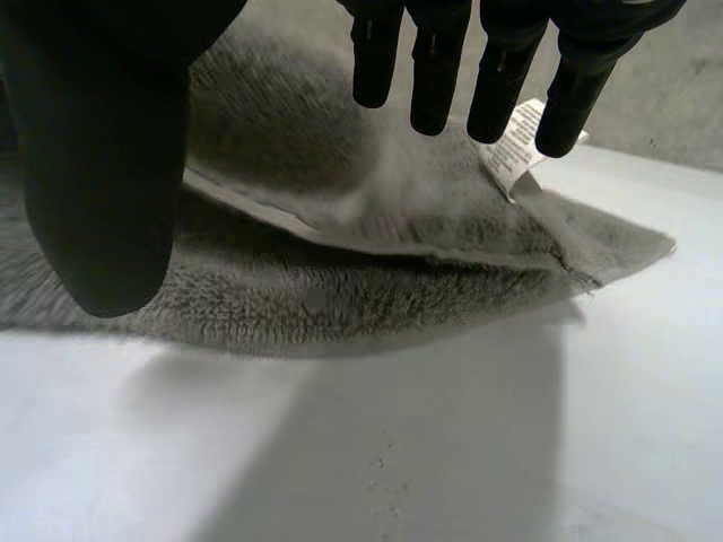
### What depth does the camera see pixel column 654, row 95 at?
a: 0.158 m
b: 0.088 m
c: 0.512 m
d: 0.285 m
c

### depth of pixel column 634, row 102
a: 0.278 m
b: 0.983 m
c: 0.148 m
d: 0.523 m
d

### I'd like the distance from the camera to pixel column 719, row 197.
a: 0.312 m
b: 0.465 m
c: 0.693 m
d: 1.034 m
b

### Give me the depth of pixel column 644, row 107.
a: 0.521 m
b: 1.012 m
a

